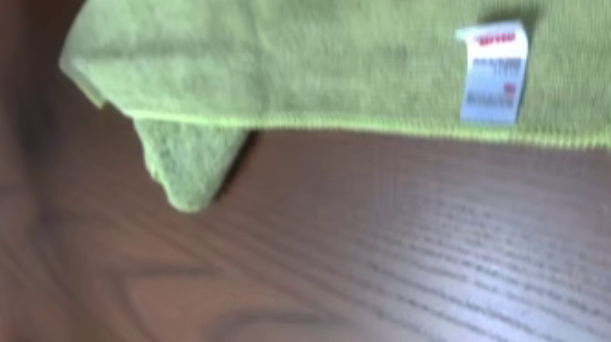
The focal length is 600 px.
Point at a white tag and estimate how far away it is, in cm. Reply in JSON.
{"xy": [495, 43], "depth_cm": 19.6}
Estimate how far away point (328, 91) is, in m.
0.247
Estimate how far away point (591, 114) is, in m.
0.181
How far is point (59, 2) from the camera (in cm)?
37.0
